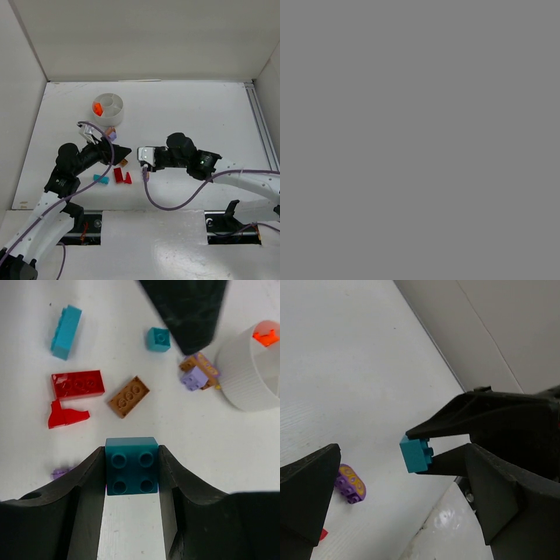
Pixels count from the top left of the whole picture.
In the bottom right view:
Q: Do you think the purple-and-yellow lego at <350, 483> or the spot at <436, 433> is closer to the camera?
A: the spot at <436, 433>
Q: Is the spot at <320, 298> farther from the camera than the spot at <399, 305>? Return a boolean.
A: false
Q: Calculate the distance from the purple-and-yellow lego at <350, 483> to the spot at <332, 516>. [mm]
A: 51mm
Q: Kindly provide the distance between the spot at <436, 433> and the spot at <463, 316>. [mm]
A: 688mm
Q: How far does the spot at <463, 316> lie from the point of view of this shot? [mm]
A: 776mm
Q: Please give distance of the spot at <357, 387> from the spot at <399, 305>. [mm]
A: 412mm
